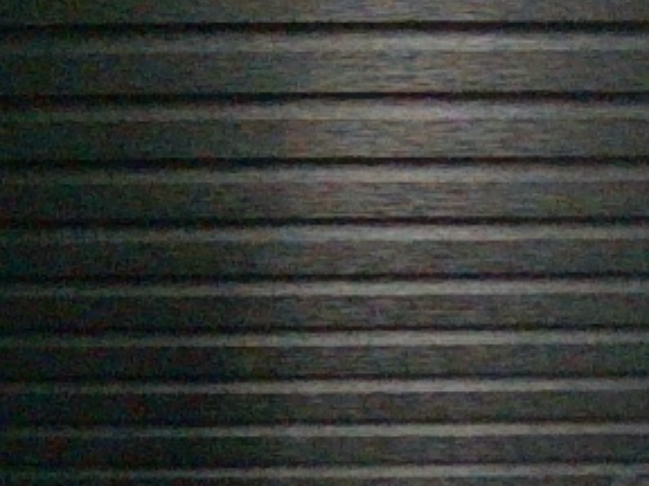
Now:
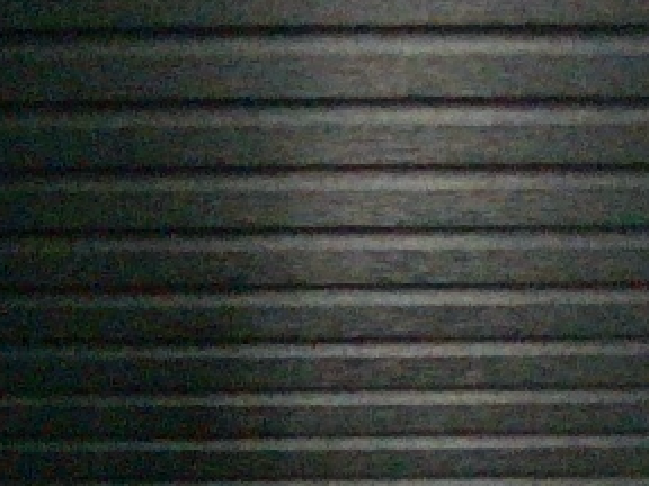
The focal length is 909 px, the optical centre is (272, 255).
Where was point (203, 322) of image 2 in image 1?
[203, 311]
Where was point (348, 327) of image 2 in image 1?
[348, 316]
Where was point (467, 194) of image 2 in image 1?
[469, 184]
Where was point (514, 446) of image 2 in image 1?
[514, 433]
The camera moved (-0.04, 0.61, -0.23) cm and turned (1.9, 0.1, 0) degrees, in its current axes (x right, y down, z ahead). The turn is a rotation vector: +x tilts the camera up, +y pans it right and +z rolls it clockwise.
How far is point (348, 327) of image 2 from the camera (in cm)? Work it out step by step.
In image 1: (348, 316)
Lens distortion: small
Corrected for the turn = (348, 316) rotated by (-1.9, -0.1, 0) degrees = (347, 346)
Disparity in y = 346 - 327 = 19 px
Pixels from centre = 346 - 255 = 91 px
Depth = (focal length * move down - pixels from centre * move ahead) / disparity = (909 * 0.61 - 91 * (-0.23)) / 19 = (554.49 - (-20.93)) / 19 = 575.42 / 19 = 30.3 cm
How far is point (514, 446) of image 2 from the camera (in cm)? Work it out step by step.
In image 1: (514, 433)
Lens distortion: small
Corrected for the turn = (514, 433) rotated by (-1.9, -0.1, 0) degrees = (514, 464)
Disparity in y = 464 - 446 = 18 px
Pixels from centre = 464 - 255 = 209 px
Depth = (focal length * move down - pixels from centre * move ahead) / disparity = (909 * 0.61 - 209 * (-0.23)) / 18 = (554.49 - (-48.07)) / 18 = 602.56 / 18 = 33.5 cm
